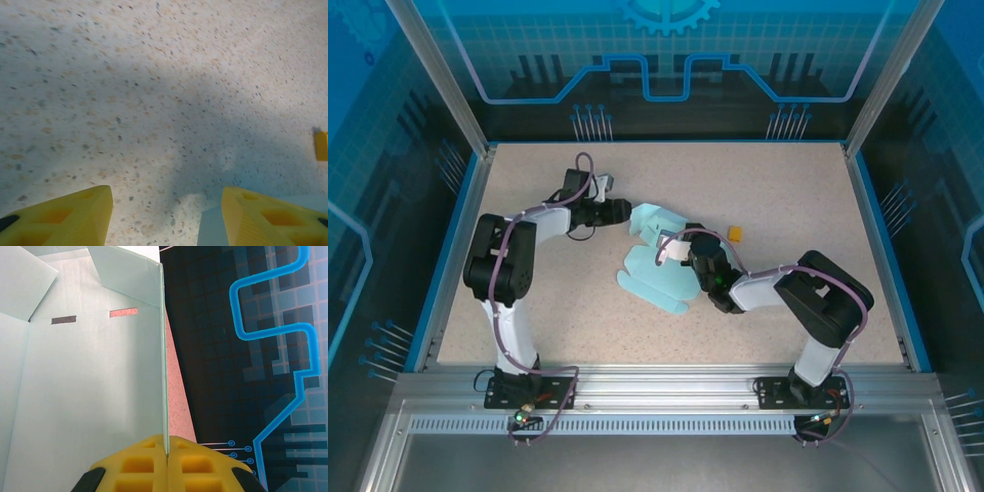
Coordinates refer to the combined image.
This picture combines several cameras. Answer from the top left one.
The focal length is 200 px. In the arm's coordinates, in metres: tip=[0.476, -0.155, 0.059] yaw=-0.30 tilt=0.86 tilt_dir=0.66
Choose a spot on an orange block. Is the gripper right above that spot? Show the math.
Orange block: at (322, 145)
Going straight down, the gripper lands at: (128, 186)
Offset right in the image ≈ 0.288 m
Offset up in the image ≈ 0.040 m
Image right, in the arm's axes = (cos(yaw), sin(yaw)) = (cos(-0.30), sin(-0.30)) = (0.955, -0.296)
Image up, in the arm's axes = (-sin(yaw), cos(yaw)) = (0.296, 0.955)
Move = offset right × image right + offset up × image up = 0.288 × (0.955, -0.296) + 0.040 × (0.296, 0.955) = (0.287, -0.047) m
Target = tip + move = (0.476, -0.155) + (0.287, -0.047) = (0.763, -0.202) m
Distance to move = √(0.287² + (-0.047)²) = 0.291 m
Lined up (within 0.02 m)? 0.291 ≥ 0.02, so no
